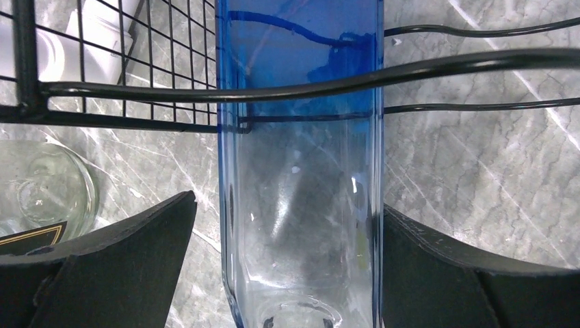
Between the spot at (477, 42) and the spot at (172, 99), which is at greater depth? Format: JSON
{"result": "spot at (477, 42)"}
what is distance of the spot at (516, 229) to the camera
In centimeters, please. Format: JSON
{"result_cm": 15.7}
How long would a straight line from the spot at (455, 50) to the spot at (60, 233) be in centimeters? Format: JSON
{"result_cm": 26.0}
depth of the spot at (455, 50)
In centimeters, please. Format: JSON
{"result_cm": 15.5}
In terms of distance to the camera, which is greater: the spot at (451, 98) or the spot at (60, 233)? Format: JSON
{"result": "spot at (60, 233)"}
Depth estimate for the spot at (513, 157), please. In centimeters, please. Format: JSON
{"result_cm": 15.4}
